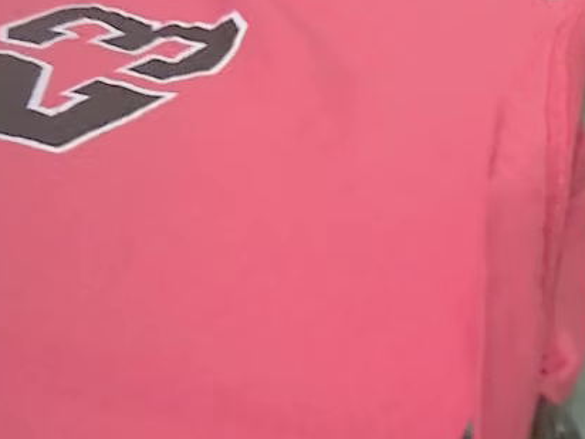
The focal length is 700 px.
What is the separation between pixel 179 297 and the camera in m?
0.167

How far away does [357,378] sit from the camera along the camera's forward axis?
14.3cm

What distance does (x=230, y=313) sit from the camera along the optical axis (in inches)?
6.36

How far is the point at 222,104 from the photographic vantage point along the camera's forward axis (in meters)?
0.212

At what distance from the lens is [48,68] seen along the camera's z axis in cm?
23.7

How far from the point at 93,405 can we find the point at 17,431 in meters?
0.015

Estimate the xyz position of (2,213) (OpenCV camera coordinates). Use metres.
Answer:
(-0.066, 0.000, 0.194)

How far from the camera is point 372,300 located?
156 millimetres

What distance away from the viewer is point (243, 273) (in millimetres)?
168

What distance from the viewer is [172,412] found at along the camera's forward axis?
0.150 m

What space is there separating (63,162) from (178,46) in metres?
0.057

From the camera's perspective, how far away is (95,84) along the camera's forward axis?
0.745 ft

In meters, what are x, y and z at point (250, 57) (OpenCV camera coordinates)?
(-0.010, -0.046, 0.229)

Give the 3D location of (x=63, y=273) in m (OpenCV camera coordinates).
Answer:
(-0.049, 0.013, 0.178)

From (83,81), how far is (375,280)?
113mm
